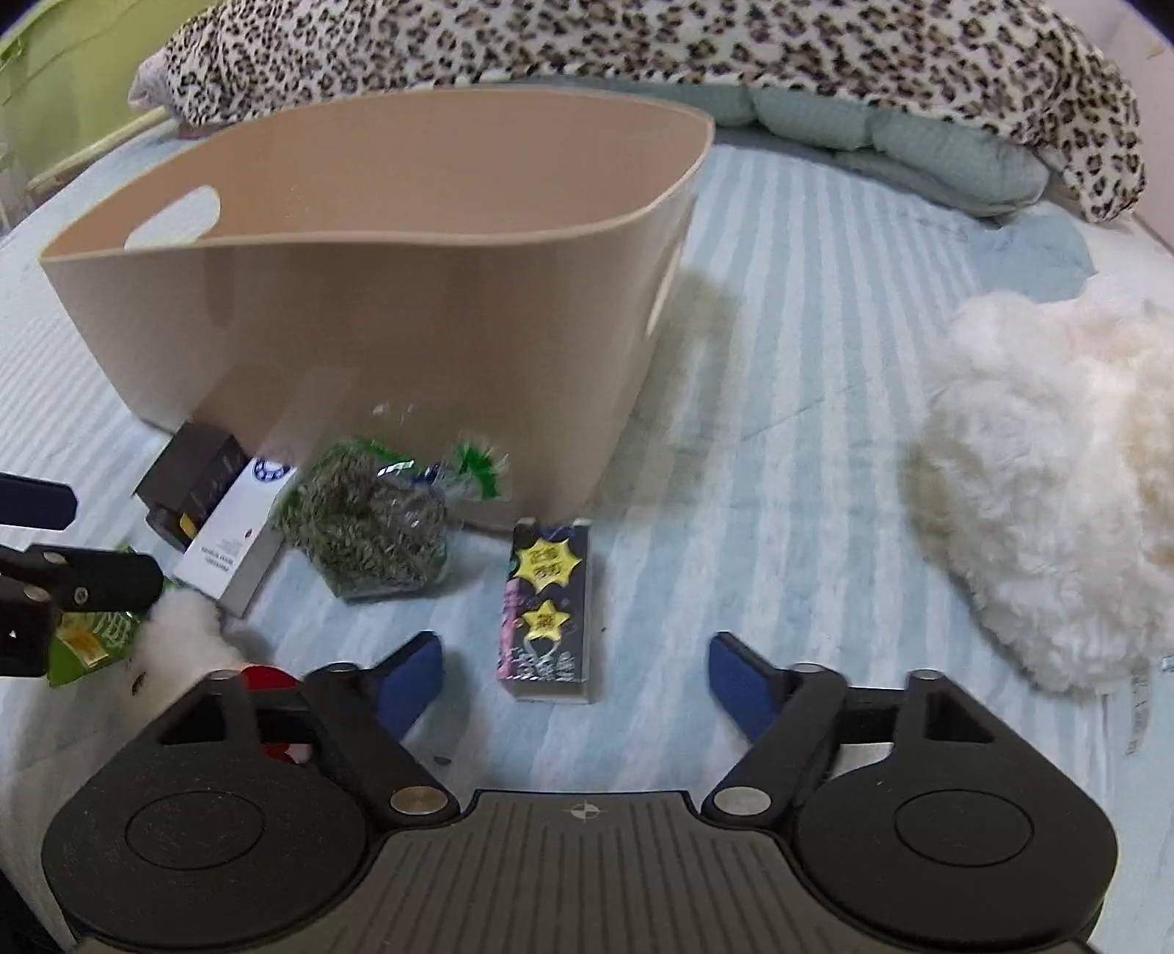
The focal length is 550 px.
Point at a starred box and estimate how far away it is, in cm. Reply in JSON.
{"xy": [544, 624], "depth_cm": 15.0}
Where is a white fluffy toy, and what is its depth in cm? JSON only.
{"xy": [1045, 448], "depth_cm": 12.6}
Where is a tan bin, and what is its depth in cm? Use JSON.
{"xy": [413, 269], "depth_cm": 10.3}
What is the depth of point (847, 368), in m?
0.257
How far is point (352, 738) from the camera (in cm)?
7.0
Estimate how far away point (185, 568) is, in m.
0.162
